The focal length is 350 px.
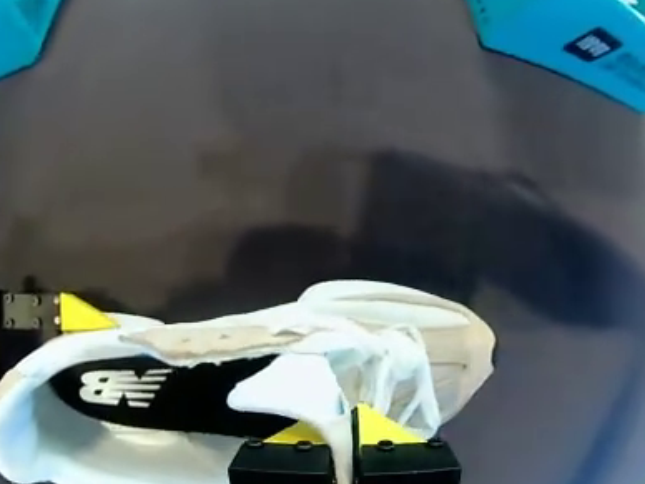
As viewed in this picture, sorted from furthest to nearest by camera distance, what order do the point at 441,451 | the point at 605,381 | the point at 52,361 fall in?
the point at 605,381 > the point at 52,361 > the point at 441,451

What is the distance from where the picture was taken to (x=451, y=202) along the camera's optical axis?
0.255 metres

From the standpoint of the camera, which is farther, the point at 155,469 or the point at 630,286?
the point at 630,286

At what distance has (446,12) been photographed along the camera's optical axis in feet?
0.907

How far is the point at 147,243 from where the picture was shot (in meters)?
0.209

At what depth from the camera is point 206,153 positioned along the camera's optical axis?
0.222m

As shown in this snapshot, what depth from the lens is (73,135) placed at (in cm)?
20.3

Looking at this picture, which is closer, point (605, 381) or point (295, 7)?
point (295, 7)

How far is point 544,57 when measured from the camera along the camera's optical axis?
0.278m

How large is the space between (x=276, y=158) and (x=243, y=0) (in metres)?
0.151

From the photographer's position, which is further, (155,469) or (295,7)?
(295,7)

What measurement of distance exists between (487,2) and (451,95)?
12.1cm

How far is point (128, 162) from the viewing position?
0.211 metres

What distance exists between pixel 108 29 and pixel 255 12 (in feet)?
0.411

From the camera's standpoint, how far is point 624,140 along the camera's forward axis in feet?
1.072

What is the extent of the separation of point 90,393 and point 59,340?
50 mm

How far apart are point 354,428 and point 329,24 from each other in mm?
283

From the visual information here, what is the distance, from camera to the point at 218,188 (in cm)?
22.2

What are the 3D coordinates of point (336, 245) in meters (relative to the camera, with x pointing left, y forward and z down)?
(-0.009, 0.234, 0.002)

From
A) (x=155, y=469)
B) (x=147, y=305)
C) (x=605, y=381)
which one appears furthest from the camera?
(x=605, y=381)

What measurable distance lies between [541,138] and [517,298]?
0.527 ft

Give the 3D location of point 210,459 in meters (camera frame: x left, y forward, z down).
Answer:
(0.065, 0.160, 0.119)

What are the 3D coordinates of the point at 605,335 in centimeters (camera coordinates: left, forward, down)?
(-31.7, 28.7, 9.6)
